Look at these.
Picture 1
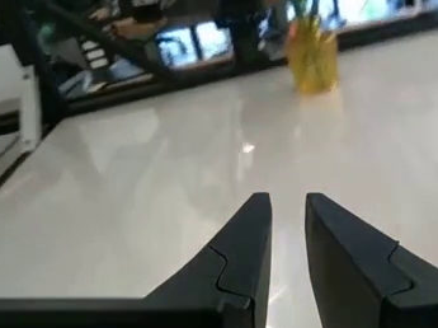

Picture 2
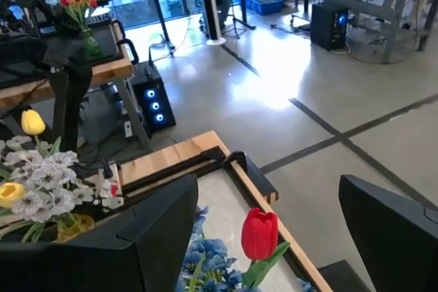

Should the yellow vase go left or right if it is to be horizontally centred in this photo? right
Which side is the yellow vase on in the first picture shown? right
